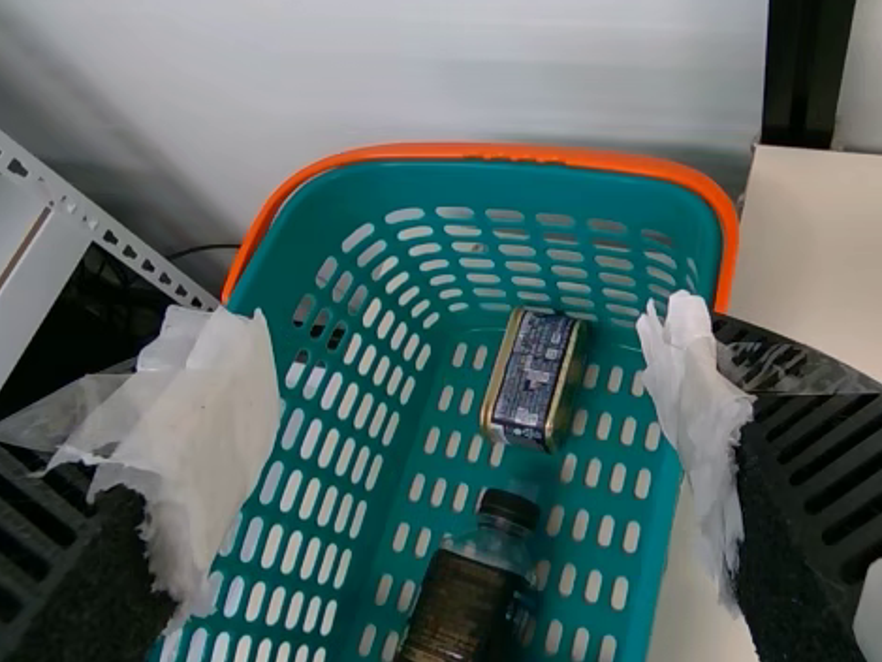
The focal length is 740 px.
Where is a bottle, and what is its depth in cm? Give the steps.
Location: (472, 602)
Endpoints: (413, 613), (508, 647)
Size in the image = sqrt((508 - 413)^2 + (647 - 613)^2) = 101 px
Real size ≈ 6.2 cm
Depth = focal length * real size / size in the image = 740 * 6.2 / 101 = 45.4 cm
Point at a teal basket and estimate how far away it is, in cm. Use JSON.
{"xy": [393, 260], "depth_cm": 51.4}
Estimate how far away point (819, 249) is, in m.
0.40
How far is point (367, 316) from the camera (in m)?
0.51
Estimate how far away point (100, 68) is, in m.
0.71
